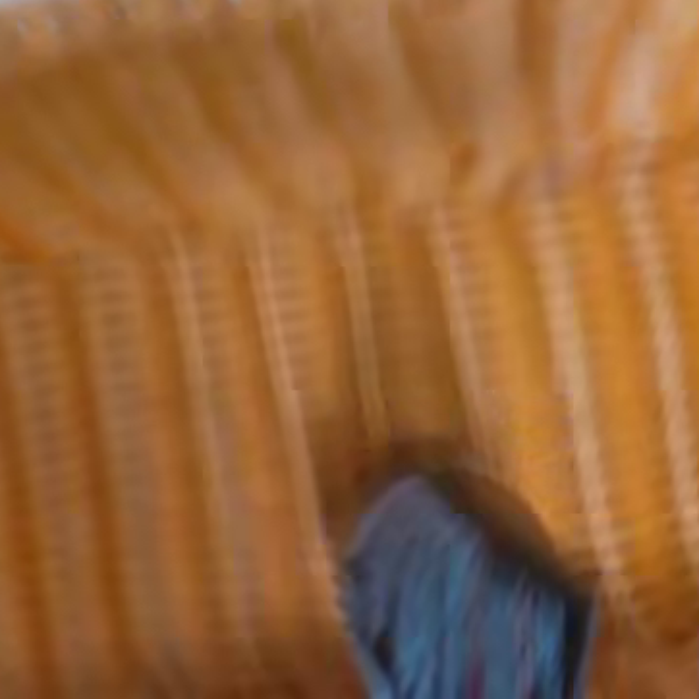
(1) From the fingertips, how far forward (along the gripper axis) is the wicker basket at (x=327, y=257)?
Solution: Approximately 16.7 centimeters.
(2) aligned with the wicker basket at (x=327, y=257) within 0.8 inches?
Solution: No.
